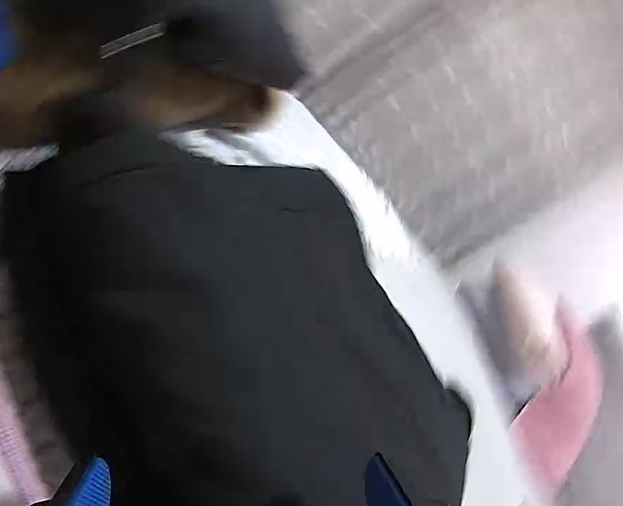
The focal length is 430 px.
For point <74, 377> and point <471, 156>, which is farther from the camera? point <471, 156>
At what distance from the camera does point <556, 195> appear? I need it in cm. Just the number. 234
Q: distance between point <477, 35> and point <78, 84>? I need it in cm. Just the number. 221
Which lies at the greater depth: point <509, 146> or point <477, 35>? point <509, 146>
